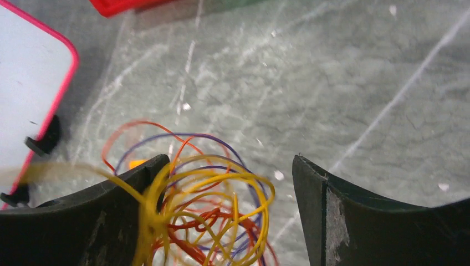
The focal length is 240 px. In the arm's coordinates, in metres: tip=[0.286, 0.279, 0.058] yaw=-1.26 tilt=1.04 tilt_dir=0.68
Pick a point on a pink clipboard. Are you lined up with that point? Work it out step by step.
Pink clipboard: pixel (38, 54)
Where the gripper would land, going straight down: (264, 159)
Offset right in the image: about -0.248 m
Offset up in the image: about 0.115 m
Image right, in the arm's axes = (cos(yaw), sin(yaw)) = (cos(-1.26), sin(-1.26)) = (0.306, -0.952)
Image up, in the arm's axes = (-sin(yaw), cos(yaw)) = (0.952, 0.306)
Move = offset right * image right + offset up * image up = -0.248 * (0.306, -0.952) + 0.115 * (0.952, 0.306) = (0.034, 0.271) m
Goal = tip + move = (0.286, 0.279) + (0.034, 0.271) = (0.320, 0.550) m
Distance to move = sqrt(0.034^2 + 0.271^2) = 0.273 m
Lined up (within 0.02 m)? 0.273 >= 0.02, so no
